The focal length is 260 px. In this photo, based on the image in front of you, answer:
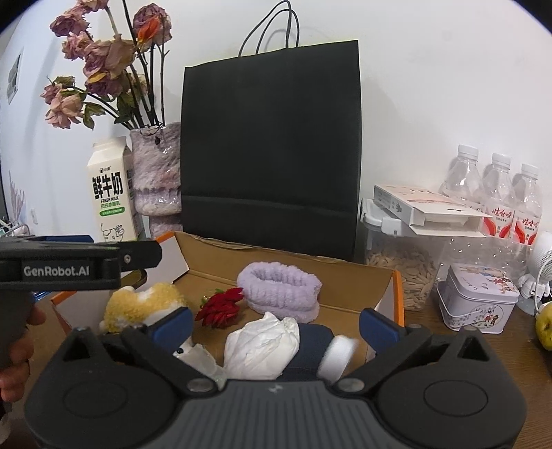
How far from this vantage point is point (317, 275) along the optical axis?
12.09 inches

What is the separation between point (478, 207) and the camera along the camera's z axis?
275 mm

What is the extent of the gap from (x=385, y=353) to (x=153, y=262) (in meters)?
0.148

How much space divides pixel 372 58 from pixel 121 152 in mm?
430

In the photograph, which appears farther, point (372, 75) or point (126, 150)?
point (126, 150)

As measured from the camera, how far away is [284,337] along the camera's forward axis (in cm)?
19.9

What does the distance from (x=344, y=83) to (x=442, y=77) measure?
0.196 metres

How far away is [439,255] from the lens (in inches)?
10.55

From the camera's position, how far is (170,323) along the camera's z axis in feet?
0.342

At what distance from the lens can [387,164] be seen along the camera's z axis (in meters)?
0.348

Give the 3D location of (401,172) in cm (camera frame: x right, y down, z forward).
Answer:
(19.0, -11.6, 34.5)

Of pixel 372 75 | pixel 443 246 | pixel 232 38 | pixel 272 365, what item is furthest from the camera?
pixel 232 38

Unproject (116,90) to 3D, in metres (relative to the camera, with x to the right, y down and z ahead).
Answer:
(-0.233, -0.230, 0.263)

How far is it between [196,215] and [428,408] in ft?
1.206

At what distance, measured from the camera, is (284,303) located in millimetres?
276

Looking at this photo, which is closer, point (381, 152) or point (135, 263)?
point (135, 263)

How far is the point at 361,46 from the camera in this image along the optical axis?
0.283 meters

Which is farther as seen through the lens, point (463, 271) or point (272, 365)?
point (463, 271)

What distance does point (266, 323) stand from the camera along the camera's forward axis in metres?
0.246

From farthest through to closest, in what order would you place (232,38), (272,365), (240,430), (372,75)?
1. (232,38)
2. (372,75)
3. (272,365)
4. (240,430)

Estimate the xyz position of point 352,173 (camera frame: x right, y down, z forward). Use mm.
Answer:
(82, -81, 260)

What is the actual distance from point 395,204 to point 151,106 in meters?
0.363

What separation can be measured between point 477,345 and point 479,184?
0.347 m
